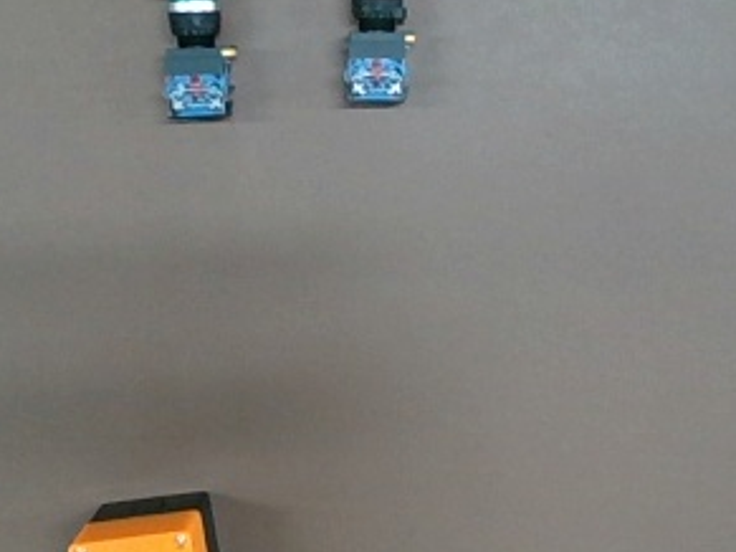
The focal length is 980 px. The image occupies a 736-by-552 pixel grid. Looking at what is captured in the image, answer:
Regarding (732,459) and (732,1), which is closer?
(732,1)

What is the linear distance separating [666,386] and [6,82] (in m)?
0.44

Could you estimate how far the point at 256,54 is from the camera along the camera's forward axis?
0.58 metres

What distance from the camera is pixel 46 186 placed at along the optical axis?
599 mm

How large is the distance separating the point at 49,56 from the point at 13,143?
5.6 centimetres

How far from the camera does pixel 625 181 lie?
1.938 ft

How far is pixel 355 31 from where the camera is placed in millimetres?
580

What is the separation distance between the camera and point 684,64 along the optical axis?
57.8cm

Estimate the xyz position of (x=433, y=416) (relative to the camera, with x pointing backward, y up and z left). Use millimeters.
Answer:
(-617, -88, -42)

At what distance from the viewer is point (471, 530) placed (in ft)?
2.06

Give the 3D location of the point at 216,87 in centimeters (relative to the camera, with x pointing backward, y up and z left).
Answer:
(-56.4, 10.8, 8.7)

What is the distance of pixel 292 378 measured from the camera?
615mm

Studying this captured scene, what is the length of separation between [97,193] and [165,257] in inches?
2.20

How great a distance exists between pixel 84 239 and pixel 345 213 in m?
0.16

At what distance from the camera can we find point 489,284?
603 millimetres

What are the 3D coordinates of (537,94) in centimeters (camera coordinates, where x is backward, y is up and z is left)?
(-58.4, 10.8, -10.2)

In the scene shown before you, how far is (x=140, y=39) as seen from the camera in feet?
1.92

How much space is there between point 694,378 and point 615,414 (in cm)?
5.4

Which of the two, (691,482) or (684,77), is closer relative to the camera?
(684,77)

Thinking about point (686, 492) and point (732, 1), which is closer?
point (732, 1)

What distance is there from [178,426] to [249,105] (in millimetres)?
206
